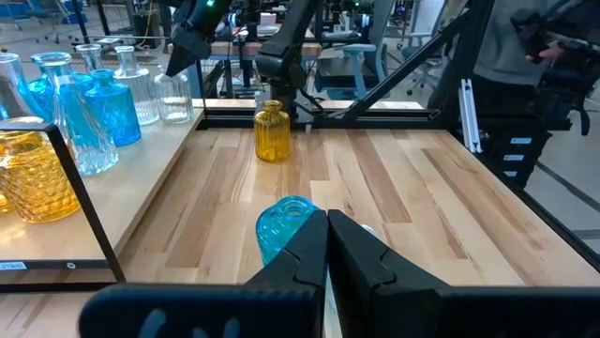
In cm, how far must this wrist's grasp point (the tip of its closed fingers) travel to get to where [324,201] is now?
33.4

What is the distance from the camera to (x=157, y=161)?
442 mm

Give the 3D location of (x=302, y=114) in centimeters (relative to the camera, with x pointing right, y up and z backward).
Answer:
(0.1, 12.4, -65.4)

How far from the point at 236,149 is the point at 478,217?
412 mm

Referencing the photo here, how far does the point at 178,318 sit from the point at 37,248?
0.36 m

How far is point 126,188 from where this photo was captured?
0.38 meters

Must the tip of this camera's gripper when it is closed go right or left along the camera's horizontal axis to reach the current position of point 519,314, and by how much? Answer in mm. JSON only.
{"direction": "right", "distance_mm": 16}

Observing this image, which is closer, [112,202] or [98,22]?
[112,202]

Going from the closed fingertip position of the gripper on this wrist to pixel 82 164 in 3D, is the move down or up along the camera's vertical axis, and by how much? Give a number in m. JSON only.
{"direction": "up", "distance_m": 0.028}

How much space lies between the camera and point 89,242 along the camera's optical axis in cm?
30.1

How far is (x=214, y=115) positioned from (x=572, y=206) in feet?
7.01

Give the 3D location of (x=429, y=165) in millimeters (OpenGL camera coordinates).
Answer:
(227, 11, -537)

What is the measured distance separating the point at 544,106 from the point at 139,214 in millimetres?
808

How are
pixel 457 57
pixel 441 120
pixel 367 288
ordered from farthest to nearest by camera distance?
pixel 441 120, pixel 457 57, pixel 367 288

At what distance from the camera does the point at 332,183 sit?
484 mm

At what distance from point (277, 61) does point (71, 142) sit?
352 mm

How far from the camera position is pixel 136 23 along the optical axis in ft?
16.22

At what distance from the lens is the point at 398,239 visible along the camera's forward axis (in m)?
0.38

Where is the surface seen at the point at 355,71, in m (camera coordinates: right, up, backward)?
(0.362, 0.671, -2.041)

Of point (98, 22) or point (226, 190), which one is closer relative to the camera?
point (226, 190)

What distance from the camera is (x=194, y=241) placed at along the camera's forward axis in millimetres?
368

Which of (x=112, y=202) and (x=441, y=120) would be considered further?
(x=441, y=120)

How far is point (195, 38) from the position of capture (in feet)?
1.39

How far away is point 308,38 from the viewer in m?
1.78

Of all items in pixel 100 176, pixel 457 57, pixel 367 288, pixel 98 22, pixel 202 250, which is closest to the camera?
pixel 367 288

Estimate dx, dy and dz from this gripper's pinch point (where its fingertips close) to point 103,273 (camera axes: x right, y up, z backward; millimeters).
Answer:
(-206, -81, -187)

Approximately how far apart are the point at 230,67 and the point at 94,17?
4.27 m
